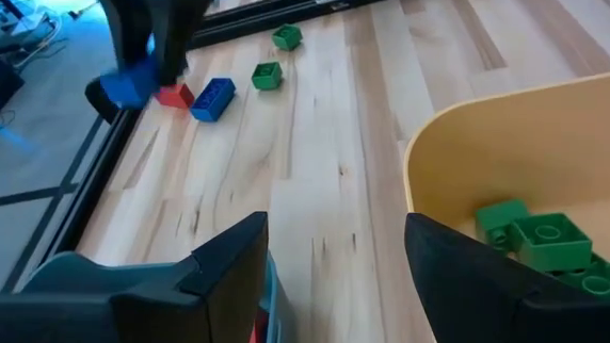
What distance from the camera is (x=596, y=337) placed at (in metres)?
0.04

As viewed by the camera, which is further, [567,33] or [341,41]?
[341,41]

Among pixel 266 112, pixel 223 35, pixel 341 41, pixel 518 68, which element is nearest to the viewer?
pixel 518 68

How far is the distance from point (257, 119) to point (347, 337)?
0.903 feet

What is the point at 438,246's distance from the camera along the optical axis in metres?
0.08

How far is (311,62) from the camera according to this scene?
48.0cm

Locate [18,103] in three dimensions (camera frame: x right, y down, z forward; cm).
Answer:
(-228.2, -54.0, 273.5)

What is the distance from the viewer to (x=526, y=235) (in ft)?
0.72

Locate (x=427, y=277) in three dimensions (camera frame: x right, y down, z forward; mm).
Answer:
(32, 28, 90)

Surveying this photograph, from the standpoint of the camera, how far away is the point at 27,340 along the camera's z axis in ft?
0.12

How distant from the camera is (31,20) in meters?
3.43

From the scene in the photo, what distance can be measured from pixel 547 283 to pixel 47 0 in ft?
16.59

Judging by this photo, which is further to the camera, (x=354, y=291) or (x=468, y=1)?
(x=468, y=1)

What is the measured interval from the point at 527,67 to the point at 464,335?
0.38 m

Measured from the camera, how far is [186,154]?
0.43 m

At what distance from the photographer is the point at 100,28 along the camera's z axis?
10.903 feet

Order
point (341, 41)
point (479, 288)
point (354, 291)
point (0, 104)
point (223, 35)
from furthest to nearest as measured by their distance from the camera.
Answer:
1. point (0, 104)
2. point (223, 35)
3. point (341, 41)
4. point (354, 291)
5. point (479, 288)

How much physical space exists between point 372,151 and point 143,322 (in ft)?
1.07

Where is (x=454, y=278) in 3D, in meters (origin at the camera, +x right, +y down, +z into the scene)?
(0.033, 0.024, 0.077)

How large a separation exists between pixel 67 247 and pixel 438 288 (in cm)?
41.3

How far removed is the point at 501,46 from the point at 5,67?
12.394 ft

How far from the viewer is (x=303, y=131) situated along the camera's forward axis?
0.40 m

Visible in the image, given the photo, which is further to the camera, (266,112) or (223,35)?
(223,35)
